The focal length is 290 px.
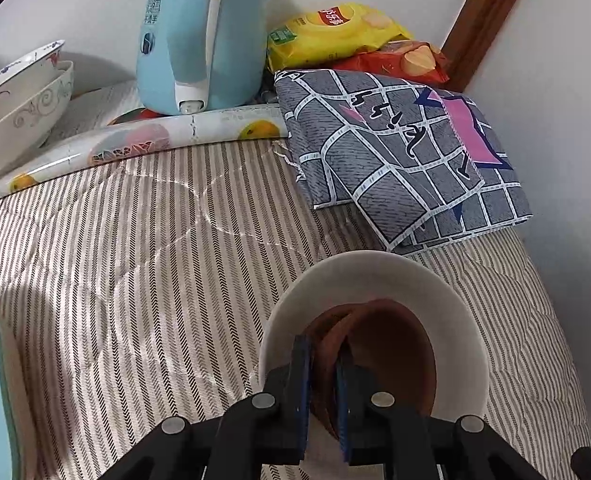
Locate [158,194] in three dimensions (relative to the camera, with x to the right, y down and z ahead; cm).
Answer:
(-11.1, -3.9, 21.6)

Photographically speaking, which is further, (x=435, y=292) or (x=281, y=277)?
(x=281, y=277)

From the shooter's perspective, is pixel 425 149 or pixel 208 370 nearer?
pixel 208 370

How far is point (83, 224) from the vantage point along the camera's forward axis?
0.188 meters

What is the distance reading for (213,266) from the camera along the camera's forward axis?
0.625 feet

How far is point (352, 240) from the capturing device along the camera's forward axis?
223 mm

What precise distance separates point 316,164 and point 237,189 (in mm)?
66

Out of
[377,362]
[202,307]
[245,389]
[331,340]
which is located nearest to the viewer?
[331,340]

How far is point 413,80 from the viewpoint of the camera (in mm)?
269

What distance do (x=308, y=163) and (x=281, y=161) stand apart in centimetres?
4.3

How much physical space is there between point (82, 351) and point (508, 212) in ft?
1.321

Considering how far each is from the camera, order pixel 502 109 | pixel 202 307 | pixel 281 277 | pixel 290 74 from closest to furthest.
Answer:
1. pixel 202 307
2. pixel 281 277
3. pixel 290 74
4. pixel 502 109

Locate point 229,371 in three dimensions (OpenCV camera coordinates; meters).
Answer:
(-0.040, 0.076, 0.154)

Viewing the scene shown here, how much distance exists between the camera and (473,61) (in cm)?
38.4

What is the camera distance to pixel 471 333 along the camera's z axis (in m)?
0.134

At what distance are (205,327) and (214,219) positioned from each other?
8.4cm

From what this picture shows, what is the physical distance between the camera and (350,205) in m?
0.247

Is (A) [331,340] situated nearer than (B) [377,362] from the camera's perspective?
Yes

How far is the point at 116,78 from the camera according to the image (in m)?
0.310

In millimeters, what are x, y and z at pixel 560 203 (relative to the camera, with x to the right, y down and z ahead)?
(394, -70, 301)

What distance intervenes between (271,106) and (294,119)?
0.046m

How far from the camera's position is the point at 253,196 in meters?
0.231
